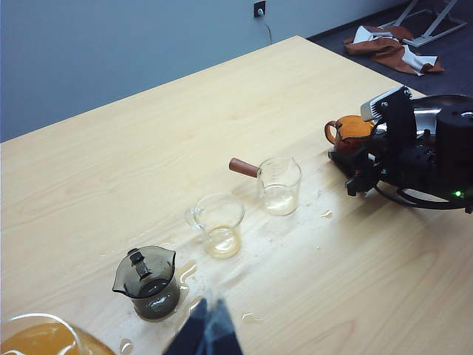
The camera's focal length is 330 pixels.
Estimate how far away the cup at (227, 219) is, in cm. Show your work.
Real size ≈ 6.8 cm
Endpoints: (203, 235), (244, 210)
Apparent size = √((244 - 203)² + (235 - 210)²) = 48 px
Depth = focal length · real size / apparent size = 330 · 6.8 / 48 = 46.8 cm
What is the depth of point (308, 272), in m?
0.408
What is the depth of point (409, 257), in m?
0.419
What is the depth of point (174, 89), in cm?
71.8
